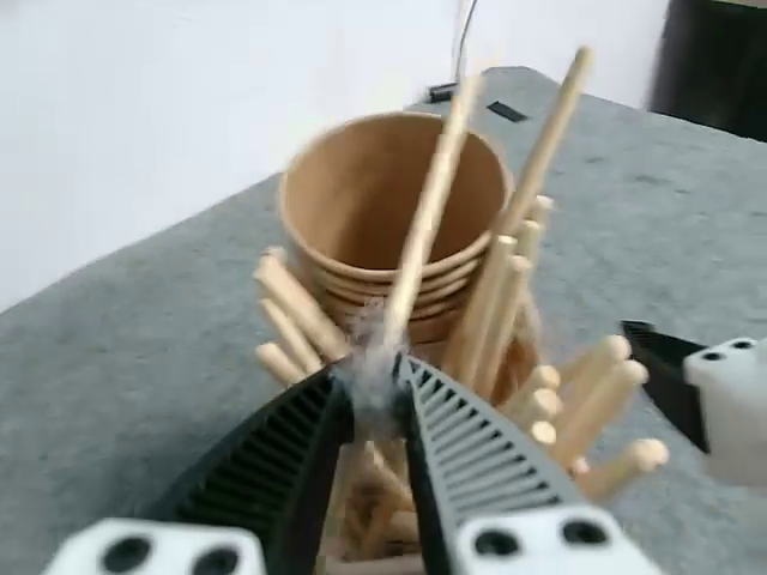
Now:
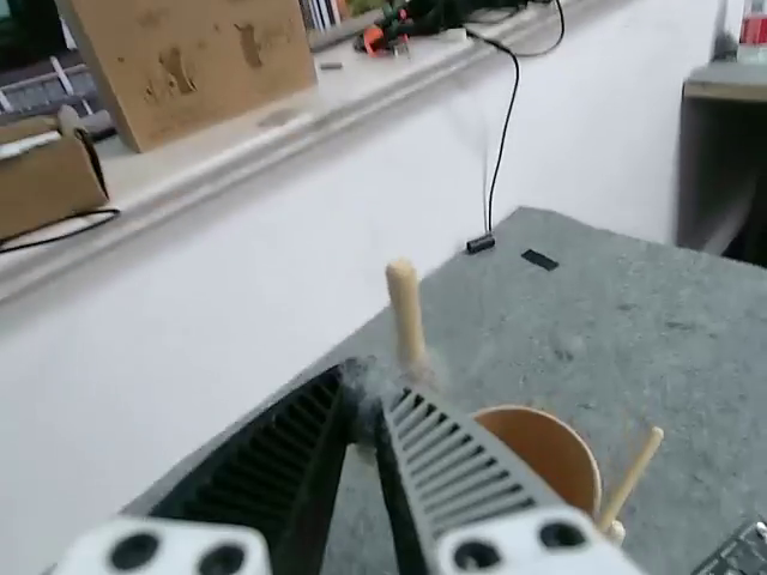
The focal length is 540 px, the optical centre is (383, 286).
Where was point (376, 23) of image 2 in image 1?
out of view
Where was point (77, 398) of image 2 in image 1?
out of view
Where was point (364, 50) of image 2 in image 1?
out of view
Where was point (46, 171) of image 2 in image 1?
out of view
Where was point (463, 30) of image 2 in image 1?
out of view
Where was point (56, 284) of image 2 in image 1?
out of view
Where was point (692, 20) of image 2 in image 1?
out of view
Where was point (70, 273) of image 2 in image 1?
out of view
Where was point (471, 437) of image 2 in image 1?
on the gripper
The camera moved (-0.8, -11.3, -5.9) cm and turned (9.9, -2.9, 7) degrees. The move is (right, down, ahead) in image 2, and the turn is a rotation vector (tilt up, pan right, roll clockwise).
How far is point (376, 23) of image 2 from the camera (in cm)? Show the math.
Match in image 1: out of view, so can't triangulate
Depth by eye: about 56.4 cm
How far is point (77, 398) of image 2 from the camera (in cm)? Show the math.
Match in image 1: out of view, so can't triangulate
Depth by eye: about 42.6 cm
